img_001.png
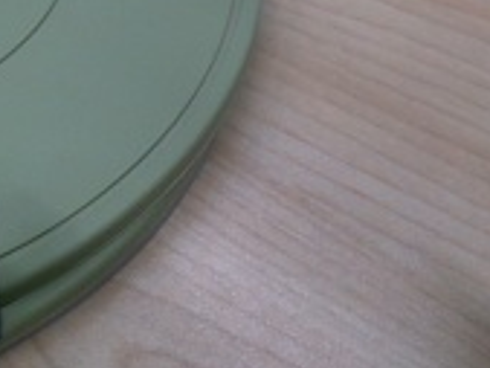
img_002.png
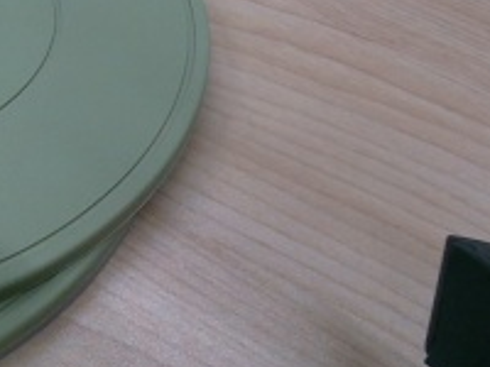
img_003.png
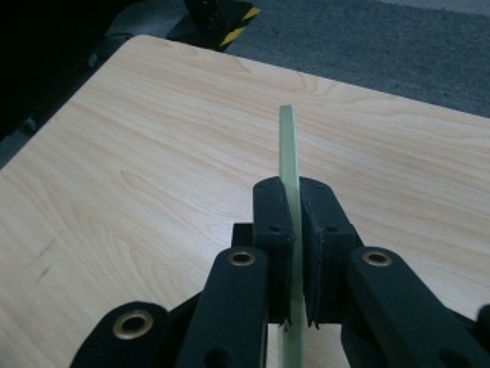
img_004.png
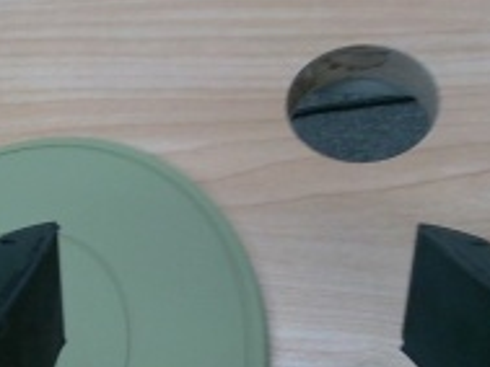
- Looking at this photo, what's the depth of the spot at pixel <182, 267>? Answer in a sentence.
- The spot at pixel <182, 267> has a depth from the camera of 174 mm.
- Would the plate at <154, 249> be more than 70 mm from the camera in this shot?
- yep
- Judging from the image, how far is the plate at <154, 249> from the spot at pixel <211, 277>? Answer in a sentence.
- Going straight from the plate at <154, 249> to the spot at pixel <211, 277> covers 22 mm.
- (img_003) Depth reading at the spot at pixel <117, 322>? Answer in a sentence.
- The spot at pixel <117, 322> appears at a camera distance of 57 mm.
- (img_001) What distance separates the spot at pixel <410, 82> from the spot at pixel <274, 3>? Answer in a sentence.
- The distance from the spot at pixel <410, 82> to the spot at pixel <274, 3> is 36 mm.
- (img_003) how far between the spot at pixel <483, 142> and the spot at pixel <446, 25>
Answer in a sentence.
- The straight-line distance between the spot at pixel <483, 142> and the spot at pixel <446, 25> is 1073 mm.
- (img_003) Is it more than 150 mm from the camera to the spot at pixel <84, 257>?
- yep
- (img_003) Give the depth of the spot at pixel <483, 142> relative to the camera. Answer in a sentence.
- The z-distance from the camera to the spot at pixel <483, 142> is 252 mm.
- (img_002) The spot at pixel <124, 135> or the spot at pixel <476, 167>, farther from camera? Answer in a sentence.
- Comparing how far the spot at pixel <124, 135> and the spot at pixel <476, 167> are from the camera, the farther is the spot at pixel <476, 167>.
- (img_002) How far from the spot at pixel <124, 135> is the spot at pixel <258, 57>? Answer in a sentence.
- The real-world distance between the spot at pixel <258, 57> and the spot at pixel <124, 135> is approximately 59 mm.
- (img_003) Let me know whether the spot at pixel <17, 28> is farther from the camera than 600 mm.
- yep
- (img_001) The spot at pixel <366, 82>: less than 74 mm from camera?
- nope
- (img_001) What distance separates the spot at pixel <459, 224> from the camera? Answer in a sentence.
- The distance from the camera to the spot at pixel <459, 224> is 123 mm.
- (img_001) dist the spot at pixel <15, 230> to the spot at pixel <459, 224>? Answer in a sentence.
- Measured in 3D, the distance from the spot at pixel <15, 230> to the spot at pixel <459, 224> is 81 mm.
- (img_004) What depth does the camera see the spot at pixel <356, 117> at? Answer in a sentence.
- The camera sees the spot at pixel <356, 117> at a depth of 209 mm.
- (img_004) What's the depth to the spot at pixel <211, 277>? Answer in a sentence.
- The camera is separated from the spot at pixel <211, 277> by 171 mm.
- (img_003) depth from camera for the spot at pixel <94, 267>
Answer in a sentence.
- From the look of it, the spot at pixel <94, 267> is 299 mm from the camera.
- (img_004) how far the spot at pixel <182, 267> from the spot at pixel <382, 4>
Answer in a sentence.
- Taking depth into account, the spot at pixel <182, 267> and the spot at pixel <382, 4> are 124 mm apart.
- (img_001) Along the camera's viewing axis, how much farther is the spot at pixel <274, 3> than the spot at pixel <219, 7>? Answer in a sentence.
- Behind the spot at pixel <219, 7>, at a greater camera distance, sits the spot at pixel <274, 3>, by 31 mm.
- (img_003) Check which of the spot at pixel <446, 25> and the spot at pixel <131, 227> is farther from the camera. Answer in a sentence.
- Comparing the spot at pixel <131, 227> and the spot at pixel <446, 25>, the more distant object is the spot at pixel <446, 25>.
